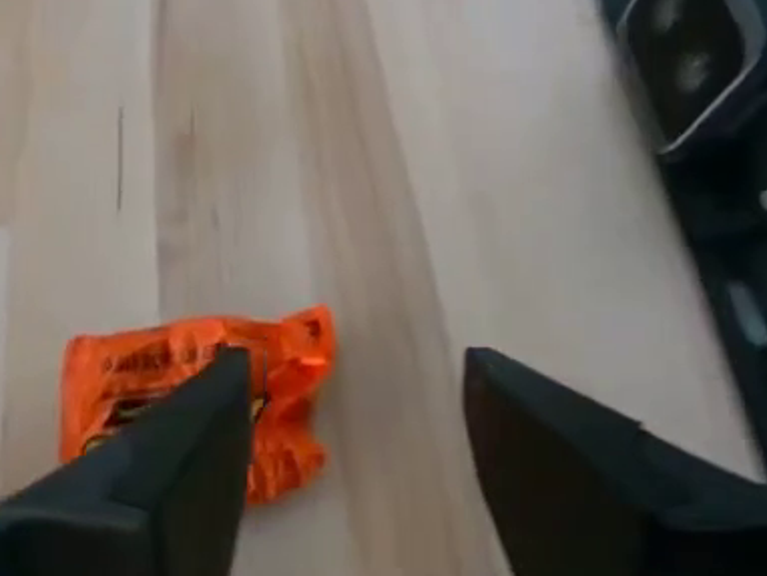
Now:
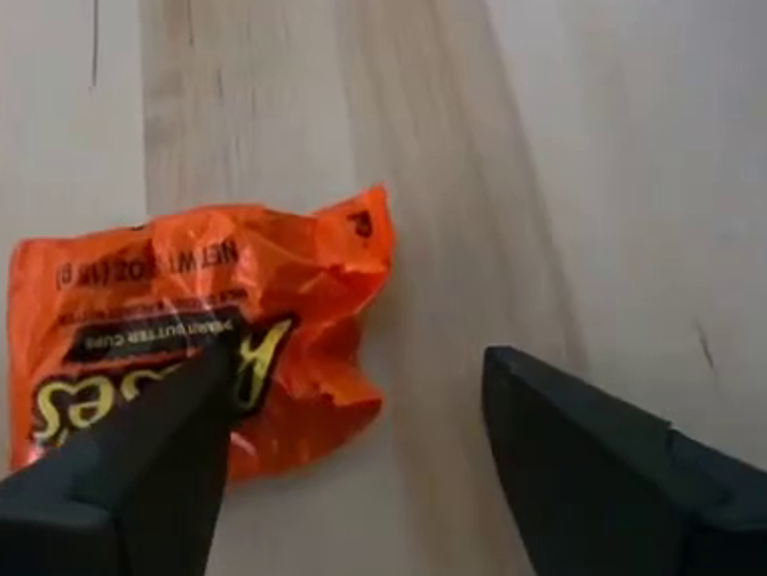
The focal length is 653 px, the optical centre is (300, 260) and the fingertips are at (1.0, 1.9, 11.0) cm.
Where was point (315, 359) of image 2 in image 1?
[281, 426]
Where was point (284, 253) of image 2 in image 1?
[260, 351]
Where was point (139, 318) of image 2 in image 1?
[159, 395]
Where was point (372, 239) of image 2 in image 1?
[320, 340]
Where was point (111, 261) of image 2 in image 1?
[140, 354]
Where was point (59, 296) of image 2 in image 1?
[103, 378]
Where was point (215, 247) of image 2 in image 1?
[212, 346]
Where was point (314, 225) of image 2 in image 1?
[280, 329]
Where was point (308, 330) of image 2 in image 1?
[276, 404]
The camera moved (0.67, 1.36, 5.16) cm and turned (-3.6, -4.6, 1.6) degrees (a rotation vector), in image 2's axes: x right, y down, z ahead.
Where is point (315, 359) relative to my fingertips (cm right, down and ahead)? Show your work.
Match in image 1: (281, 426)
Lens distortion: small
Without the rotation = (281, 426) rotated by (3.6, 4.6, -1.6) degrees = (337, 383)
Disparity in y = 383 - 359 = 24 px
Pixels from centre = 383 - 260 = 123 px
Depth = (focal length * move down - pixels from centre * move ahead) / disparity = (653 * 1.36 - 123 * 5.16) / 24 = (888.08 - 634.68) / 24 = 253.4 / 24 = 10.6 cm
Right of the camera = (x - centre x) * depth / focal length = (315 - 300) * 10.6 / 653 = 0.2 cm
Down from the camera = (y - centre y) * depth / focal length = (359 - 260) * 10.6 / 653 = 1.6 cm
Offset = (right, down, depth) - fingertips = (0.2, 1.6, 10.6) - (1.0, 1.9, 11.0) = (-0.8, -0.3, -0.4) cm
Would closing now pinch that exact spot? yes
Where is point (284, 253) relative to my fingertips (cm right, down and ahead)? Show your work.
Match in image 1: (260, 351)
Lens distortion: small
Without the rotation = (260, 351) rotated by (3.6, 4.6, -1.6) degrees = (315, 310)
Disparity in y = 310 - 253 = 57 px
Pixels from centre = 310 - 260 = 50 px
Depth = (focal length * move down - pixels from centre * move ahead) / disparity = (653 * 1.36 - 50 * 5.16) / 57 = (888.08 - 258) / 57 = 630.08 / 57 = 11.1 cm
Right of the camera = (x - centre x) * depth / focal length = (284 - 300) * 11.1 / 653 = -0.3 cm
Down from the camera = (y - centre y) * depth / focal length = (253 - 260) * 11.1 / 653 = -0.1 cm
Offset = (right, down, depth) - fingertips = (-0.3, -0.1, 11.1) - (1.0, 1.9, 11.0) = (-1.3, -2.0, 0.1) cm
Would closing now pinch that exact spot? no
